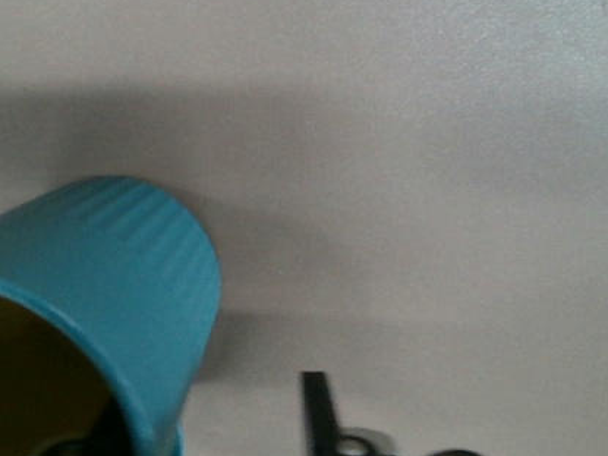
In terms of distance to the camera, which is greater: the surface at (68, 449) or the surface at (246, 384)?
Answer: surface at (246, 384)
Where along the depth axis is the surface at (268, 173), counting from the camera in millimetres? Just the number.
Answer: 188
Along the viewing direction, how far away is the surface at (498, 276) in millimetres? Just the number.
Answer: 194
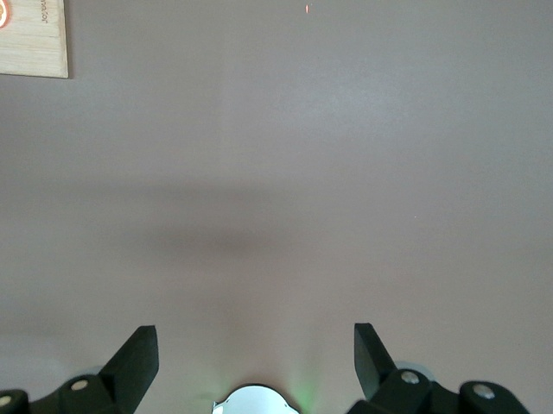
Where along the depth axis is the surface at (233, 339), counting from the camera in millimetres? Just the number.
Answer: 692
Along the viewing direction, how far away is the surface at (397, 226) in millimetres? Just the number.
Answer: 630
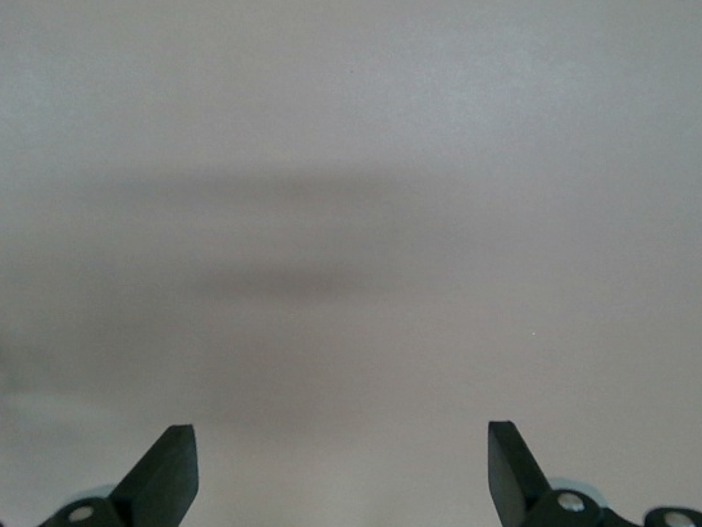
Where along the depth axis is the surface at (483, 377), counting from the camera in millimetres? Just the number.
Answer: 555
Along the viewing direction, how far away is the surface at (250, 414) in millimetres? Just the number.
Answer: 589
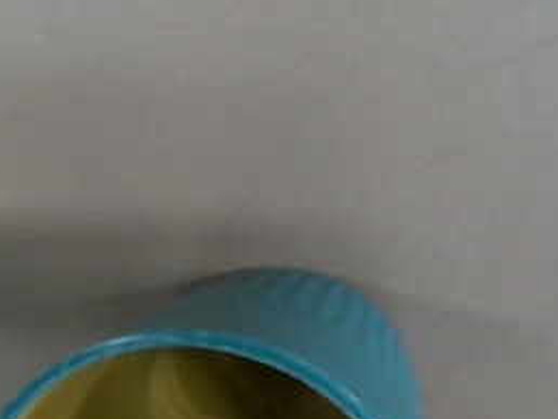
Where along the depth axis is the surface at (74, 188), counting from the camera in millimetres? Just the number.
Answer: 228
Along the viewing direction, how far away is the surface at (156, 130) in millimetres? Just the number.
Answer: 225
